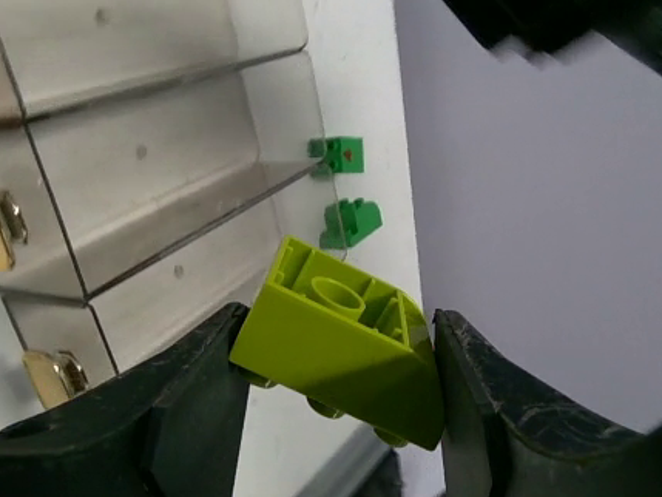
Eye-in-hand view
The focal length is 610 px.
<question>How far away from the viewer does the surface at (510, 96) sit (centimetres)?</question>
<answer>69 centimetres</answer>
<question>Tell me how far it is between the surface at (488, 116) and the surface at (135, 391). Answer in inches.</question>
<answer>27 inches</answer>
